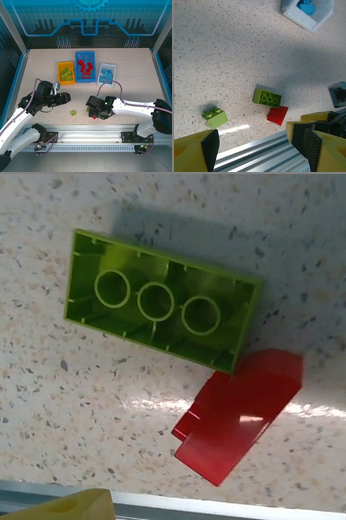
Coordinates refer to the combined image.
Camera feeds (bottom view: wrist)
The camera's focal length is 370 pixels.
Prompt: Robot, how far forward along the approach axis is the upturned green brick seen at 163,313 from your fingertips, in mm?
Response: Approximately 54 millimeters.

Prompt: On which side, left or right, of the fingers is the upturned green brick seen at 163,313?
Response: Left.

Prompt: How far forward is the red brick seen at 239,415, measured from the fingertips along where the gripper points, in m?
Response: Approximately 0.030 meters.

